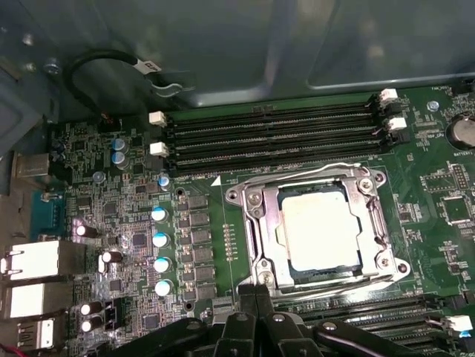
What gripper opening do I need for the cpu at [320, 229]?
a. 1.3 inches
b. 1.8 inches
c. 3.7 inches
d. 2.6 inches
b. 1.8 inches
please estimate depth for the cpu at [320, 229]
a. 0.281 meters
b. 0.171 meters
b. 0.171 meters
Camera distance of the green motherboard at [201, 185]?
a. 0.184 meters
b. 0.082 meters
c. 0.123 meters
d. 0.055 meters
a. 0.184 meters
